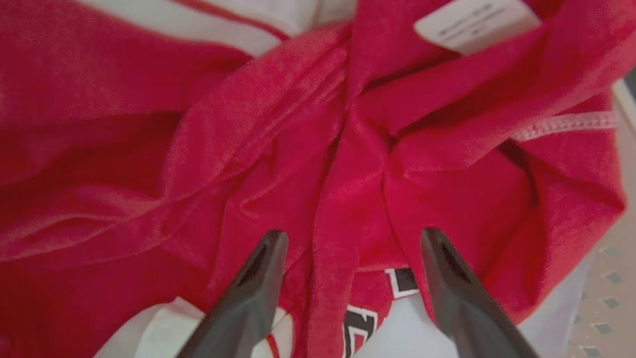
Query: Calculate the distance from the surface at <579, 332> to the surface at <605, 287>. Round it.
Result: 1 in.
Query: What depth would a depth sensor at the camera report for the surface at <593, 274>?
Options: 11 in | 6 in
Result: 6 in
Query: What is the distance between the camera and the surface at <605, 287>? Round it.
Result: 6 in.
Query: The surface at <632, 266> is how far from the camera?
Options: 9 in | 15 in | 5 in | 26 in
Result: 5 in
Query: Along the viewing direction, how far away is the surface at <555, 334>?
Options: 20 in | 6 in | 11 in
Result: 6 in
Query: Camera distance of the surface at <579, 332>?
Options: 6 in | 8 in | 4 in
Result: 6 in
Query: How far is the surface at <555, 334> located from the surface at <632, 266>?
Options: 2 in | 4 in
Result: 2 in
